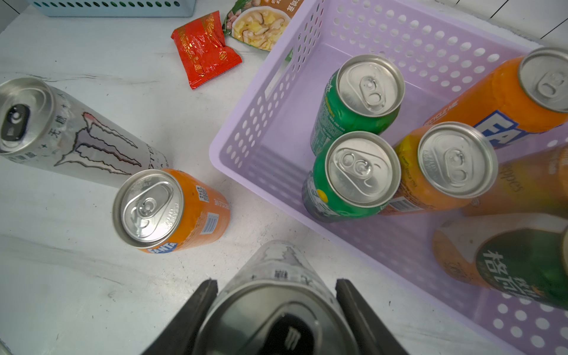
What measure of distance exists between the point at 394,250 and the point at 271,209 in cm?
15.6

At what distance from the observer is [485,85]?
17.9 cm

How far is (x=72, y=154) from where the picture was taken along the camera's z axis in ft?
0.490

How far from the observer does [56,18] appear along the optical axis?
0.348 meters

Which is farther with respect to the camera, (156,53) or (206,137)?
(156,53)

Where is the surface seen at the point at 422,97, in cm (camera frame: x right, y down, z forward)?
(20.7, -10.6, 28.3)

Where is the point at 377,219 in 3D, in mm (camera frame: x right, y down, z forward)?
(125, 49, 248)

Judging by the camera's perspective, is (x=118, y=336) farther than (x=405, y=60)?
No

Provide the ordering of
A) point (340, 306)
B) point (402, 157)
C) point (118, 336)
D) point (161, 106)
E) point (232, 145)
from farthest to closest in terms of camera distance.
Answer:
point (161, 106) → point (118, 336) → point (232, 145) → point (402, 157) → point (340, 306)

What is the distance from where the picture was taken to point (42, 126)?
128 mm

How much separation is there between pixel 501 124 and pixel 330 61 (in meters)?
0.211

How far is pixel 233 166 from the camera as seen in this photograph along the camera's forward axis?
0.227m

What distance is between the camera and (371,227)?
9.72 inches

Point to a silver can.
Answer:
[274, 261]

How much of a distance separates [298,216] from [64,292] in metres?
0.306

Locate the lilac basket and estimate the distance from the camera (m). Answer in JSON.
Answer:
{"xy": [245, 129], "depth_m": 0.216}

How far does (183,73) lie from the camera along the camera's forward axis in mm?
311

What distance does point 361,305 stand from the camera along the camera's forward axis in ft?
0.224

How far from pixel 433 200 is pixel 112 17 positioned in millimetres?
527
